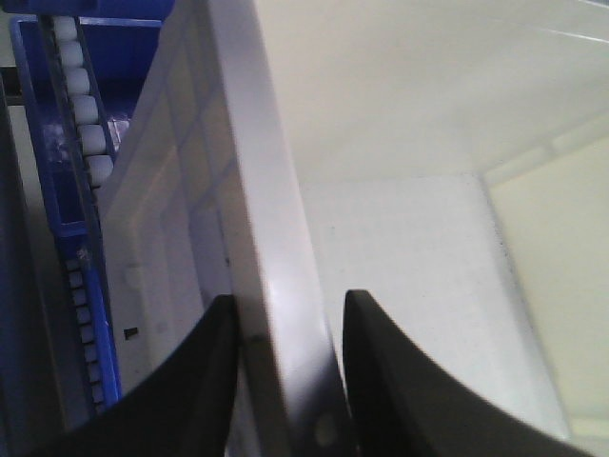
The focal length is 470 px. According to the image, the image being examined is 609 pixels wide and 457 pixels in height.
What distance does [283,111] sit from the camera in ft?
0.859

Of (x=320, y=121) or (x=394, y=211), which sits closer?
(x=320, y=121)

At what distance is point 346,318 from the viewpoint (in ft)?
0.373

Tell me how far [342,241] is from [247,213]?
0.901ft

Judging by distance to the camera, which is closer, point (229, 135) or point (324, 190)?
point (229, 135)

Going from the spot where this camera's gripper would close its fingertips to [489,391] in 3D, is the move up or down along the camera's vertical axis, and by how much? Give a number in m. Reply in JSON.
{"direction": "down", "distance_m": 0.118}

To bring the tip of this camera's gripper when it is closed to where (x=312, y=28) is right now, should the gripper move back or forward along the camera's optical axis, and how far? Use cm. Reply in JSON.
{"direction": "forward", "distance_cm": 8.4}

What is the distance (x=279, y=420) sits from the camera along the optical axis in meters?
0.096

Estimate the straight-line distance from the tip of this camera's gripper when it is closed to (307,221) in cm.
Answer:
24.6

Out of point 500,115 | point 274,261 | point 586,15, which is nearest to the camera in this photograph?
point 274,261

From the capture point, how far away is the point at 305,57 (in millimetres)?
218

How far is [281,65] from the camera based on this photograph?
0.221 meters

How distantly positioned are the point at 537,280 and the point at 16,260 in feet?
1.535

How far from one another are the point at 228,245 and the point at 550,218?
0.392m

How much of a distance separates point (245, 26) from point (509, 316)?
40.1cm

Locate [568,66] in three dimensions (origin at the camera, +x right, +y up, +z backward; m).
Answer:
(0.172, 0.090, -0.298)

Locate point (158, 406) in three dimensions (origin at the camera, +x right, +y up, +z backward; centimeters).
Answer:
(-2.0, -2.9, -7.1)

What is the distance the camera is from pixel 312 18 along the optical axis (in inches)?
7.93

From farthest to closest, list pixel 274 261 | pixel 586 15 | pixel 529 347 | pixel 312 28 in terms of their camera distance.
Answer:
pixel 529 347, pixel 586 15, pixel 312 28, pixel 274 261

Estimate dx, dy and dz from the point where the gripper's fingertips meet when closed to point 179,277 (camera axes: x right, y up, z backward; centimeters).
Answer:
(-4.0, 0.6, -4.5)

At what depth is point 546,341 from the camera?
432 mm

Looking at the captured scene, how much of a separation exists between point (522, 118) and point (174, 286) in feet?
0.990

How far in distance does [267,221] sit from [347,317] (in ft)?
0.102

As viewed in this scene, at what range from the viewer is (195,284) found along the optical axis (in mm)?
148

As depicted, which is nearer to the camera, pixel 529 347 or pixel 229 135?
pixel 229 135

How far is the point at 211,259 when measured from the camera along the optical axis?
12.7 cm

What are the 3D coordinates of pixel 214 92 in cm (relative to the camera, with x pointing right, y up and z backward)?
(-2.0, 2.9, -11.7)
